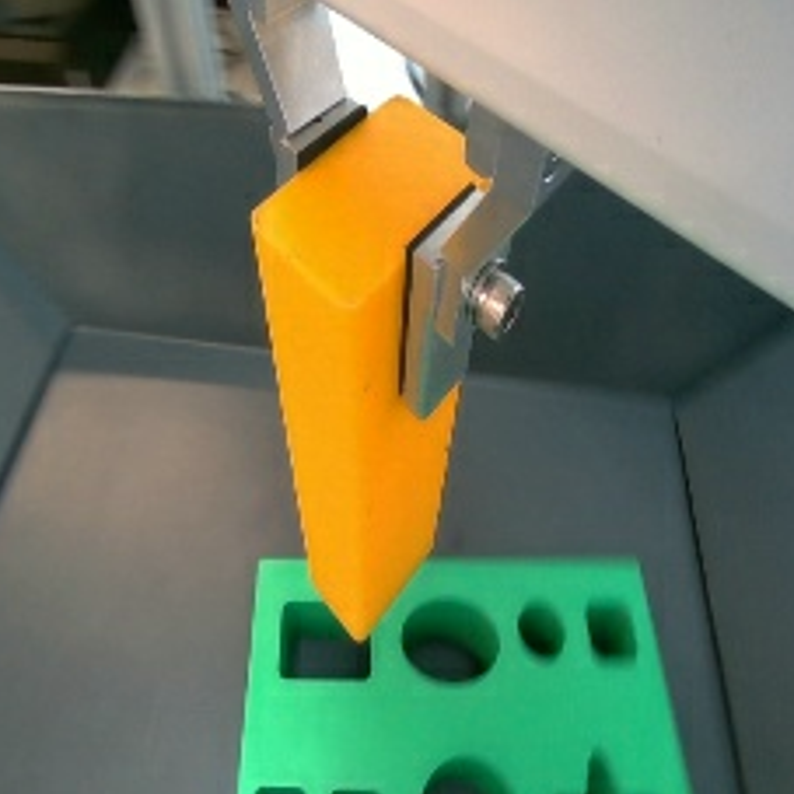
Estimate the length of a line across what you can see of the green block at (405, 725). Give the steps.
Physical span ≈ 22.7 cm
Edges: (246, 725), (673, 725)
Span in pixels = 673 - 246 = 427 px
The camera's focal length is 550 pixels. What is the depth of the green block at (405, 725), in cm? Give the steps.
Distance = focal length · physical span / span in pixels = 550 · 22.7 / 427 = 29.2 cm
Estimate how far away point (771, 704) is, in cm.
31.3
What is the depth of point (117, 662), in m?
0.361
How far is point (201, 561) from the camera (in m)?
0.390
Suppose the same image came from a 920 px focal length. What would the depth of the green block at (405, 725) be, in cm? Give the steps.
Distance = focal length · physical span / span in pixels = 920 · 22.7 / 427 = 48.9 cm
